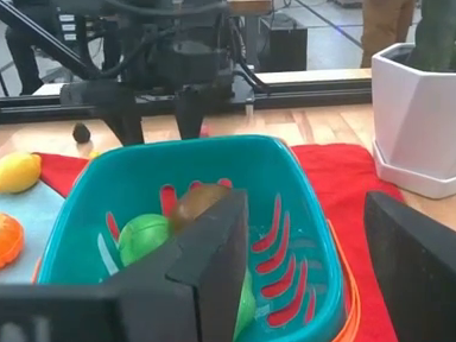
If the green ball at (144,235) gets towed away from the middle of the image, which side goes last, left or right? -> right
To get farther from the green ball, which way should the gripper slide sideways in the camera's view, right or left? -> right
